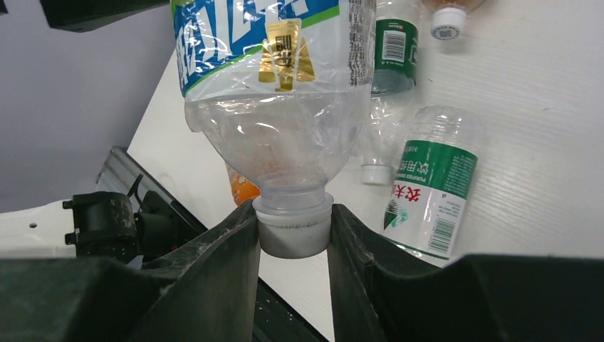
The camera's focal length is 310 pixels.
Seen from the camera, pixel (215,29) lies at a depth of 82 millimetres.
In this image, the depth of pixel (21,192) is roughly 579 millimetres.
From the lens, pixel (294,271) is about 371 millimetres away.
Of the two, pixel (97,55) and pixel (204,63), the one nearest the camera is pixel (204,63).
From the lens, pixel (464,128) is about 257 millimetres away.
Going straight from pixel (215,29) to pixel (21,192) covers 715 millimetres.
